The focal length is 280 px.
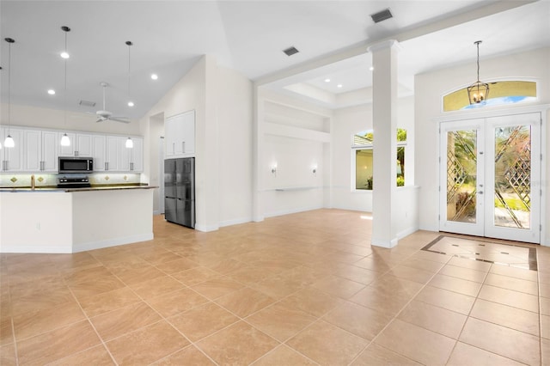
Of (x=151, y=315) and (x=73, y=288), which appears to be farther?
(x=73, y=288)

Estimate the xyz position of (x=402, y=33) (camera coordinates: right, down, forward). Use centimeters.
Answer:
(215, -252, 470)

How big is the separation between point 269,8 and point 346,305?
15.2 ft

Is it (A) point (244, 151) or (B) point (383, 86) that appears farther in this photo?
(A) point (244, 151)

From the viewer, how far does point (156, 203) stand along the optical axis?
28.9 feet

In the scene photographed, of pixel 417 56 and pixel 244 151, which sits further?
pixel 244 151

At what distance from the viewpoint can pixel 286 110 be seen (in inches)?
348

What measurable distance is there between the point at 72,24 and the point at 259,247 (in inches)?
198

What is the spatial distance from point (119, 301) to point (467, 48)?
663cm

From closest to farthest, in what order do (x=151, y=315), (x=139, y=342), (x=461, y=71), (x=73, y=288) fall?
1. (x=139, y=342)
2. (x=151, y=315)
3. (x=73, y=288)
4. (x=461, y=71)

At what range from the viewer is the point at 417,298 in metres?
2.91

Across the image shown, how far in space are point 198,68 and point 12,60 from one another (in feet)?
11.8

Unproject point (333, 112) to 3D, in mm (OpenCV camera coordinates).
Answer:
(2097, -2532, 10102)

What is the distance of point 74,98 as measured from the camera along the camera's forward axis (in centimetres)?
719

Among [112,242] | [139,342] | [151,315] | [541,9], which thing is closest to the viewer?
[139,342]

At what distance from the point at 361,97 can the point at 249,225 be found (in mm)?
5366

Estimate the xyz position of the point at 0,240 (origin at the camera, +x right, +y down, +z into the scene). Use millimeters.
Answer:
(-4529, 957, 4609)

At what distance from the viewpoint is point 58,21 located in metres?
4.74

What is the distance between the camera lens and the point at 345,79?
25.8 feet

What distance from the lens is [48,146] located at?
7.36 metres

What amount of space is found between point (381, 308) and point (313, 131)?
7393 millimetres

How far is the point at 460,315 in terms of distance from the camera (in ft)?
8.42

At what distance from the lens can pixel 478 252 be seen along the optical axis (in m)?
4.64
